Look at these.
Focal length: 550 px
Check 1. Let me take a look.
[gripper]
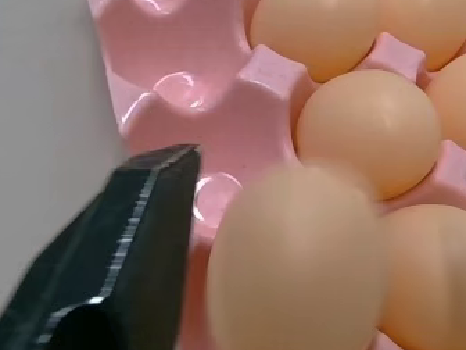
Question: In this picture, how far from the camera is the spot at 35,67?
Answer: Its depth is about 19.9 cm.

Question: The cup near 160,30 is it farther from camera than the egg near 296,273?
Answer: Yep.

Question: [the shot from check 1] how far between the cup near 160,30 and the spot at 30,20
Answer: Best guess: 5.5 cm.

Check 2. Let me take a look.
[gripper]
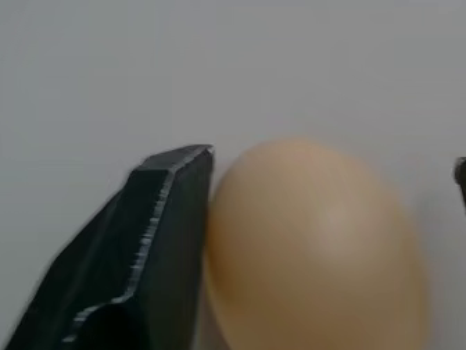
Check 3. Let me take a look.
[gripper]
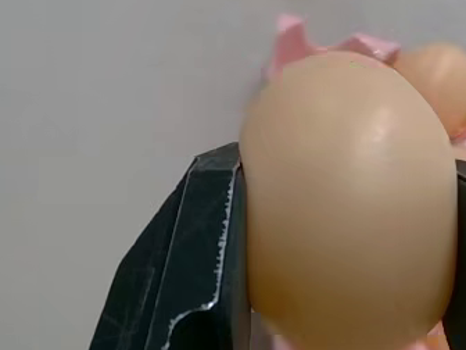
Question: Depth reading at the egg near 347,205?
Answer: Around 7.7 cm.

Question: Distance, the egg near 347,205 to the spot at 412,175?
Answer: It's about 1.1 cm.

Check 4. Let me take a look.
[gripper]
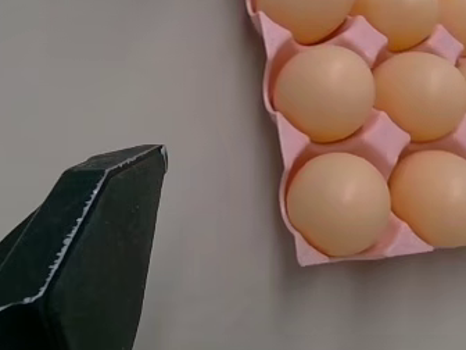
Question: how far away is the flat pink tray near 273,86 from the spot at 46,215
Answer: My estimate is 16.2 cm.

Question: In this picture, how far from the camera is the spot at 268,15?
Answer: Approximately 22.7 cm.

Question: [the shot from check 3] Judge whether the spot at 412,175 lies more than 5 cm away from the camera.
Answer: Yep.

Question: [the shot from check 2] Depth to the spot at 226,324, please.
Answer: Maybe 9.6 cm.

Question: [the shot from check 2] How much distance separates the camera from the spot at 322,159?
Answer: About 9.5 cm from the camera.

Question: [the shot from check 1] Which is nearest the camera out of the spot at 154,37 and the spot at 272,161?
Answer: I'd say the spot at 272,161.

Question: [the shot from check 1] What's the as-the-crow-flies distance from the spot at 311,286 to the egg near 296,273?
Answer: About 0.4 cm.

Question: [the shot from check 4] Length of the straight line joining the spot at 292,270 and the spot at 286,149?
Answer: I'd say 4.8 cm.

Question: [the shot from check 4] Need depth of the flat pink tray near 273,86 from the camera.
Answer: About 22.1 cm from the camera.

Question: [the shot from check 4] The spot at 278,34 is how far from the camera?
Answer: Somewhere near 22.2 cm.

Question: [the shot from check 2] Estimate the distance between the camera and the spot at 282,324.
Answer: Close to 8.7 cm.

